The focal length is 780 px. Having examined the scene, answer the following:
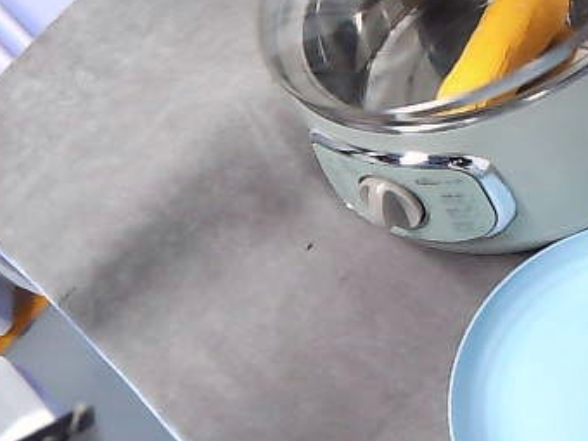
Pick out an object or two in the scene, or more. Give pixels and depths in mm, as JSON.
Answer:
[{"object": "corn", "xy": [505, 30], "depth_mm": 453}]

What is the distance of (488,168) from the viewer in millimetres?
382

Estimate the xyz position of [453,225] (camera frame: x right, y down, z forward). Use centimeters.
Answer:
(8.7, 0.3, 42.0)

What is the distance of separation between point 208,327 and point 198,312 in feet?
0.057

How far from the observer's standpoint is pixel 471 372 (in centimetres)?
42.2

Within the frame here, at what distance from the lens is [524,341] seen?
427 millimetres

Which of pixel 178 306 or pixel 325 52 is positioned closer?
pixel 325 52

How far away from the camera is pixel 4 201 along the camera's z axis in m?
0.740

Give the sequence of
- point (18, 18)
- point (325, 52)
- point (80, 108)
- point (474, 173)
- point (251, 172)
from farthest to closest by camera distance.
point (18, 18) > point (80, 108) > point (251, 172) > point (325, 52) > point (474, 173)

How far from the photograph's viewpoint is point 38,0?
4.914 ft

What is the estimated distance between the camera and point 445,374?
44.5cm

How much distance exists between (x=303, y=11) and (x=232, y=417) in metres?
0.256

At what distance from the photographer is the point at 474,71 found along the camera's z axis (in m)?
0.452

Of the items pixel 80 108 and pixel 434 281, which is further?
pixel 80 108

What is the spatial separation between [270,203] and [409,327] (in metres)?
0.164

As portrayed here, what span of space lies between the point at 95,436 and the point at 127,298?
1.576 feet

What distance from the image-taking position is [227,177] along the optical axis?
2.053 ft

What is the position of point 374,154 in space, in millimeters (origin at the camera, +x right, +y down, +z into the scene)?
(42, -34, 409)
